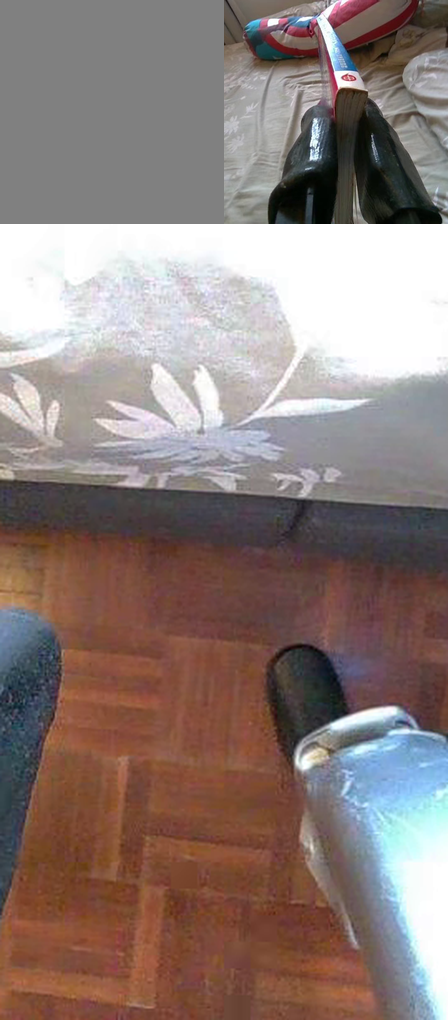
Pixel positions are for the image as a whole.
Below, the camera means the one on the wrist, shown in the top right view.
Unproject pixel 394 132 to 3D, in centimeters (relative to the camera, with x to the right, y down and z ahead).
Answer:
(2.2, 0.8, 7.1)

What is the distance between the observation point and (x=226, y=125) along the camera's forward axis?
66.8 cm

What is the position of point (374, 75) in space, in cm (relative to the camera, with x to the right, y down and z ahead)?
(14.8, -13.9, 71.6)

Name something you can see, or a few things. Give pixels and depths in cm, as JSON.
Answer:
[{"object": "book", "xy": [341, 84], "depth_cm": 6.9}]

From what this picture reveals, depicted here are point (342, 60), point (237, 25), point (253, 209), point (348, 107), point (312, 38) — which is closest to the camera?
point (348, 107)

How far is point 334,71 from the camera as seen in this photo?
80 mm

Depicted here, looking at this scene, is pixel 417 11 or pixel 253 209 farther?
pixel 417 11

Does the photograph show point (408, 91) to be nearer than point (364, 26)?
Yes

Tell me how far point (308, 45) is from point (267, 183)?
25.30 inches

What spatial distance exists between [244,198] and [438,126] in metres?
0.483

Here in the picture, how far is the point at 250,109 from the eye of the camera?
2.347ft

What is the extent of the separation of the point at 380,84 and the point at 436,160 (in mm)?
334

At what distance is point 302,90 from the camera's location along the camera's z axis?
2.431ft

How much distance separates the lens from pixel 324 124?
67 millimetres

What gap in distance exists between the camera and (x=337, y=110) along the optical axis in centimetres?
7.1

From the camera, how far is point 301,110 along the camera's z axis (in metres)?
0.653

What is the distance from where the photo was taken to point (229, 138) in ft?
2.001

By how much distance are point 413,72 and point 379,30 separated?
0.802 ft
